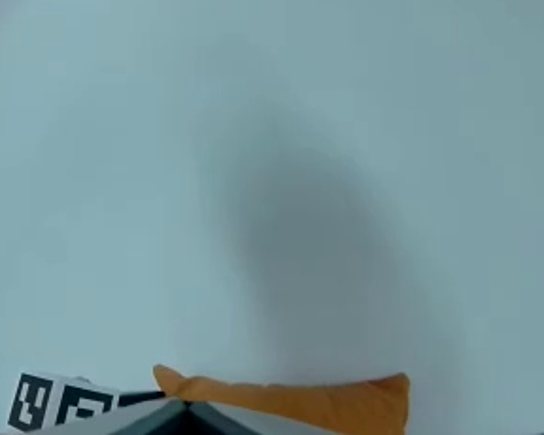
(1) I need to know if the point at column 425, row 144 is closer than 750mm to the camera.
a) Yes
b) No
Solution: a) Yes
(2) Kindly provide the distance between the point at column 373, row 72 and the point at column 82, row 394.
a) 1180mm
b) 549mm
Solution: b) 549mm
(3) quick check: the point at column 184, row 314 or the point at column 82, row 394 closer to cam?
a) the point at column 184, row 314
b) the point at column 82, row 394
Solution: b) the point at column 82, row 394
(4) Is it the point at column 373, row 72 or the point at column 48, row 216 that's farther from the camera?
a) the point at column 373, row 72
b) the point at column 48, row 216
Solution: b) the point at column 48, row 216
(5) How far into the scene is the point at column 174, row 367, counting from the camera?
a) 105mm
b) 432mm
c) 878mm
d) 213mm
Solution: b) 432mm
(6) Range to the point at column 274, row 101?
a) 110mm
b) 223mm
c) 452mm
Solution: c) 452mm
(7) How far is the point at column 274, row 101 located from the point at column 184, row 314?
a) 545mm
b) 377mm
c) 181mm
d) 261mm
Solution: b) 377mm
